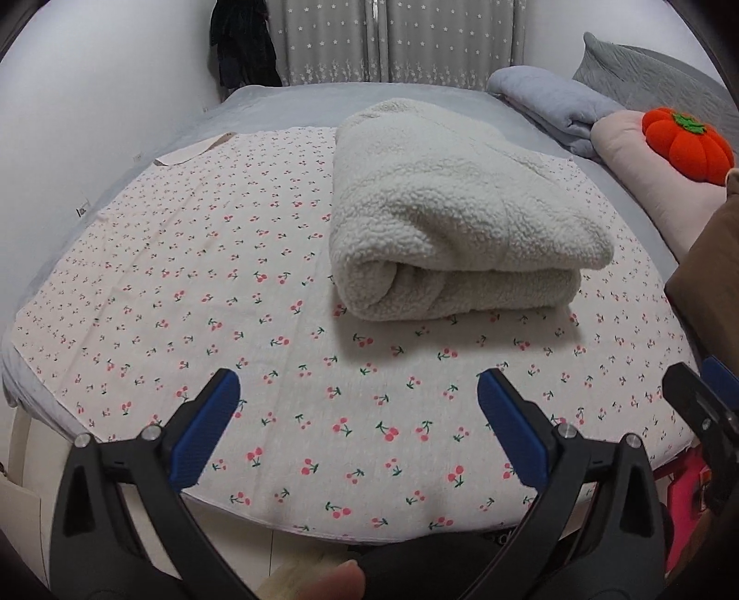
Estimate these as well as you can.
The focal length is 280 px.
<question>Say the depth of the surface at (536, 385). Measure in cm. Round it.</question>
<answer>19 cm</answer>
<question>The surface at (267, 351) — depth, in cm? Round it.</question>
<answer>24 cm</answer>
<question>Which one is more in the foreground, the surface at (352, 513) or the surface at (558, 329)?</question>
<answer>The surface at (352, 513)</answer>
<question>Which lies at the greater depth: the surface at (451, 57) or the surface at (372, 324)?</question>
<answer>The surface at (451, 57)</answer>
<question>what depth is the surface at (449, 289) at
Measure in cm. Round it.</question>
<answer>22 cm</answer>
